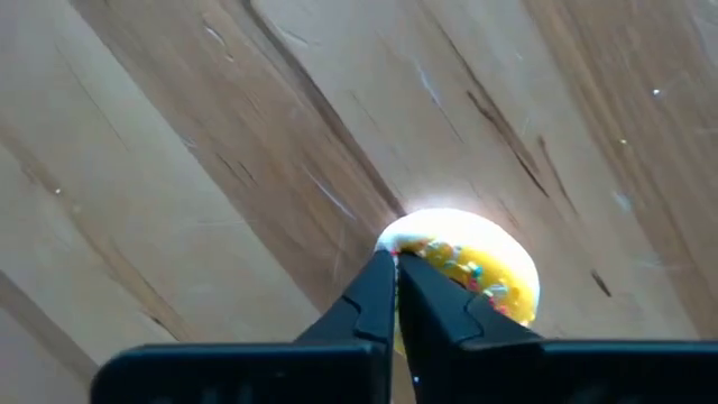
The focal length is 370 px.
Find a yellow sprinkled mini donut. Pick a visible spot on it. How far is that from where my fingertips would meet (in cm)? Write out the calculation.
Where the fingertips would meet: at (400, 266), depth ≈ 10.9 cm
Yellow sprinkled mini donut: at (467, 247), depth ≈ 9.5 cm
Forward = object depth - fingertip depth = 9.5 - 10.9 = -1.4 cm
Right of the fingertips ≈ 1.6 cm
Down from the fingertips ≈ -0.7 cm
Distance = √(forward² + right² + down²) = √((-1.4)² + 1.6² + (-0.7)²) = 2.2 cm
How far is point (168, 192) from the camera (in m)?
0.112
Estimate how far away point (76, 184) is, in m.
0.114
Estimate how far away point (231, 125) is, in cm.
10.4
